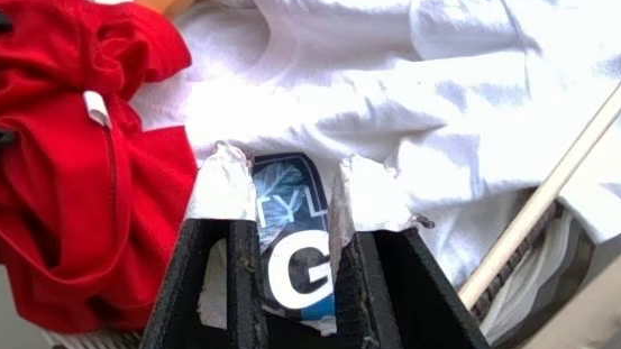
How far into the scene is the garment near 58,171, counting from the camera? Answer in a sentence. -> Along the camera's viewing axis, the garment near 58,171 is 14.0 in out.
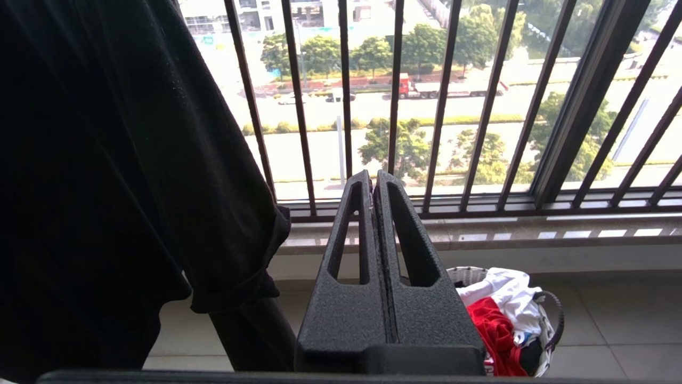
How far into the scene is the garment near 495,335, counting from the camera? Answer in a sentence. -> Along the camera's viewing axis, the garment near 495,335 is 30.2 in out.
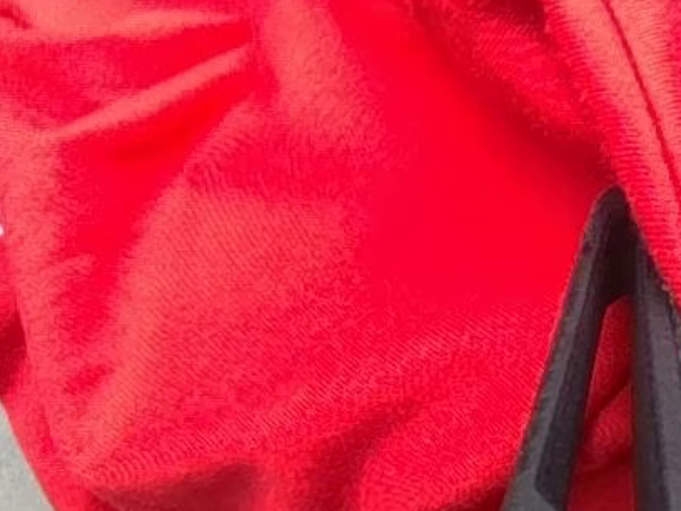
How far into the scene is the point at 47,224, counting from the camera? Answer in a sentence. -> Along the camera's viewing axis, the point at 47,224 is 7.9 in out.
